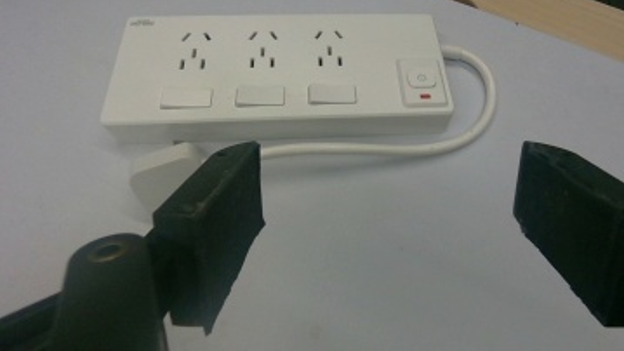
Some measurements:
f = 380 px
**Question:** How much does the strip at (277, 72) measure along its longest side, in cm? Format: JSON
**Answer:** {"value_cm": 21.3}

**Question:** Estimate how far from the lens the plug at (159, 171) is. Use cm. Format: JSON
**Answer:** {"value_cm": 19.3}

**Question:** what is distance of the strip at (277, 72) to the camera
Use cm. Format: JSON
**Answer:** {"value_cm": 24.5}

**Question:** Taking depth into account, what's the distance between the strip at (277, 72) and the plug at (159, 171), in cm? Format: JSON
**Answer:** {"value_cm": 9.4}

